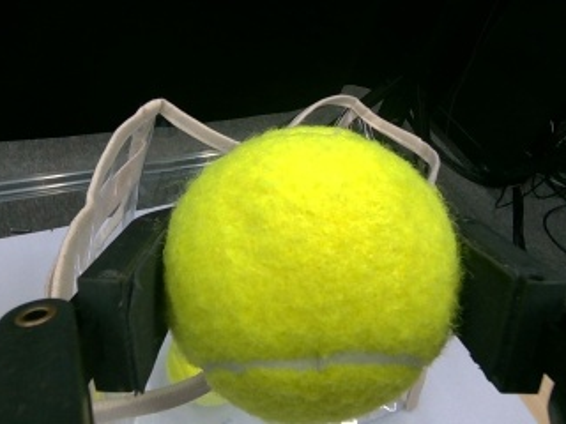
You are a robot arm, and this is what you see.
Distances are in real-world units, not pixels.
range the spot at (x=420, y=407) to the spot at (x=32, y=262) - 14.8 inches
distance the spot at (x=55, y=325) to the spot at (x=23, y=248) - 14.4 inches
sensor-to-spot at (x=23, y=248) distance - 14.1 inches
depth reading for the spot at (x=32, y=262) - 13.8 inches
